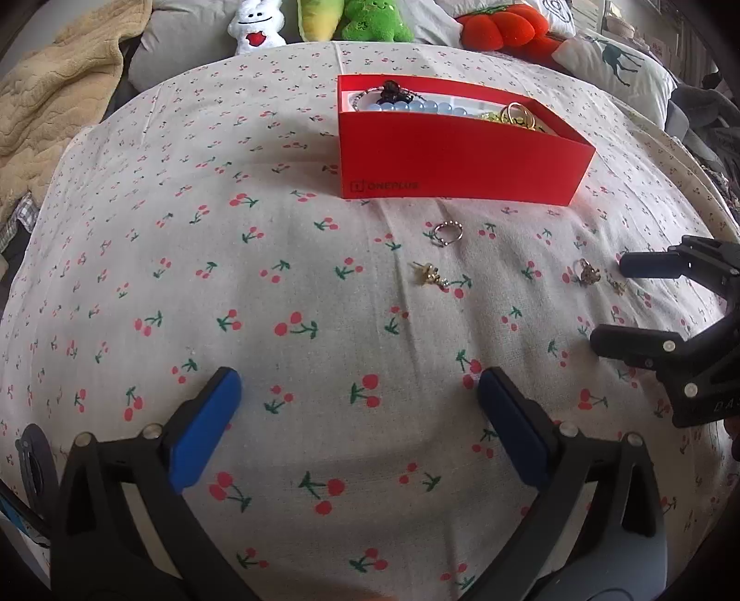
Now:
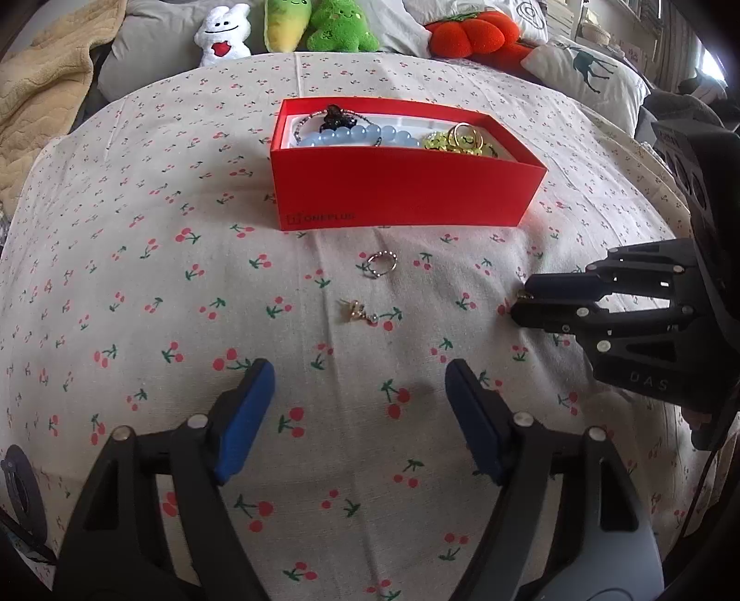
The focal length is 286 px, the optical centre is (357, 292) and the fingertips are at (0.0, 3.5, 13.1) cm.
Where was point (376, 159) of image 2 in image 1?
[440, 127]
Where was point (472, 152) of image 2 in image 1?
[527, 128]
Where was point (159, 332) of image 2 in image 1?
[213, 297]
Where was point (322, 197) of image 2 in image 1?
[387, 163]
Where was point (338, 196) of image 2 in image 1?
[404, 164]
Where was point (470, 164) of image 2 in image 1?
[526, 138]
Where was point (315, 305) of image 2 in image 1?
[387, 267]
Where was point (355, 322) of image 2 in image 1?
[429, 286]
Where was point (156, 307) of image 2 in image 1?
[209, 272]
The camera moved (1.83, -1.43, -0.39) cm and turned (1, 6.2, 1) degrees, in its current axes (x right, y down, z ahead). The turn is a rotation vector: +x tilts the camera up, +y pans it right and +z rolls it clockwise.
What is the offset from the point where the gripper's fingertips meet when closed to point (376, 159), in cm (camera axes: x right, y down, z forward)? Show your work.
In image 1: (440, 127)
Lens distortion: too large to triangulate
Estimated depth ~ 12.9 cm
Right of the camera ~ 0.9 cm
Down from the camera ~ -6.5 cm
Offset = (right, down, depth) - fingertips = (0.9, -6.5, 12.9) - (0.0, 3.5, 13.1) = (0.9, -10.0, -0.2) cm
Between the fingers? no
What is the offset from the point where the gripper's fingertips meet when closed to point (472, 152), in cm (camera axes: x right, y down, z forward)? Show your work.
In image 1: (527, 128)
Lens distortion: too large to triangulate
Estimated depth ~ 15.4 cm
Right of the camera ~ 7.2 cm
Down from the camera ~ -8.8 cm
Offset = (right, down, depth) - fingertips = (7.2, -8.8, 15.4) - (0.0, 3.5, 13.1) = (7.2, -12.3, 2.3) cm
Between the fingers? no
